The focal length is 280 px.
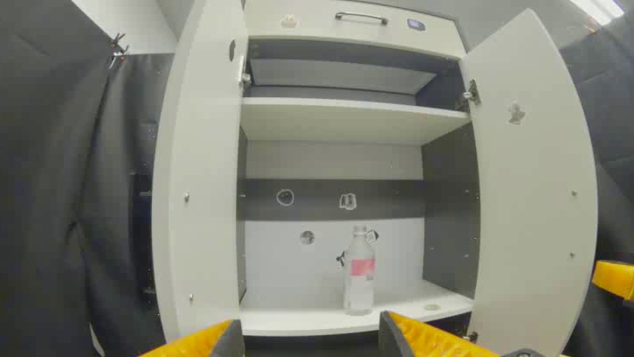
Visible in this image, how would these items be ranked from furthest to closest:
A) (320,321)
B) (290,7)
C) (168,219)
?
(290,7), (320,321), (168,219)

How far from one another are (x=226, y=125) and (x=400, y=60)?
0.464 m

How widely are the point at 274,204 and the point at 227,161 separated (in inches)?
13.72

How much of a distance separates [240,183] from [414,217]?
485mm

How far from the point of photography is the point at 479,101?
0.497 meters

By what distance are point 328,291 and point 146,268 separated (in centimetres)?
62.4

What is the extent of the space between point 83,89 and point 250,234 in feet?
3.091

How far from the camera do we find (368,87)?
76.4cm

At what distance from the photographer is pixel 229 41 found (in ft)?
1.101

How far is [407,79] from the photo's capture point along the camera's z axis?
692mm

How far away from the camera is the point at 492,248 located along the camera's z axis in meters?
0.445

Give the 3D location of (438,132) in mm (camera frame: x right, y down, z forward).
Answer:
(310, -132, 652)

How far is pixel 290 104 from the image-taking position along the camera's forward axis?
0.505 metres

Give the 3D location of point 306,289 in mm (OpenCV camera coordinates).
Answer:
(-24, 334, 688)

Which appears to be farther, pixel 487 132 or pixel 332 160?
pixel 332 160

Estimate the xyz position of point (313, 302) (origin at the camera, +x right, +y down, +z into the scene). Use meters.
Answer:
(-0.006, 0.320, 0.579)

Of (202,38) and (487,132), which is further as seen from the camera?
(487,132)

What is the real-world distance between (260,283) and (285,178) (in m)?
0.323

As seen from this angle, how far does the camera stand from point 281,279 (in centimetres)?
68.6

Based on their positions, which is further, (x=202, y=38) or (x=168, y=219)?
(x=202, y=38)

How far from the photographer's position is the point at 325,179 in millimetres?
734

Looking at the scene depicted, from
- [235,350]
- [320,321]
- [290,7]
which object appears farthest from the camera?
[290,7]

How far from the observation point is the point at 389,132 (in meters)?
0.670
